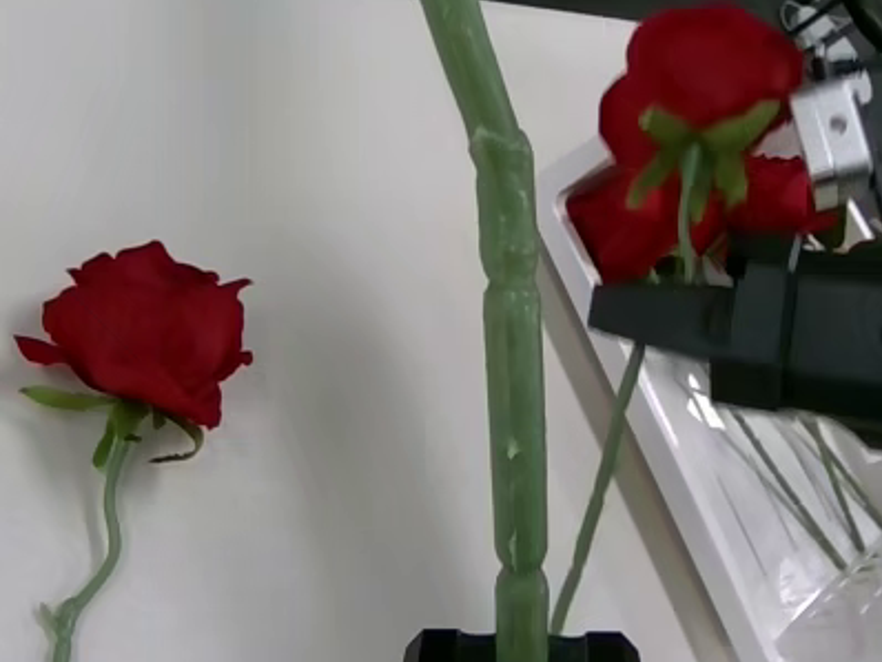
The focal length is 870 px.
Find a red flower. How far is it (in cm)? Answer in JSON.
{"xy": [154, 326], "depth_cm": 34.9}
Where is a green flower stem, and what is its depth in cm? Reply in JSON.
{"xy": [566, 592], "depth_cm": 46.5}
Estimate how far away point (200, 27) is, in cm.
52.1
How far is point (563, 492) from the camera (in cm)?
52.7
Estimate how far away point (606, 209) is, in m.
0.58
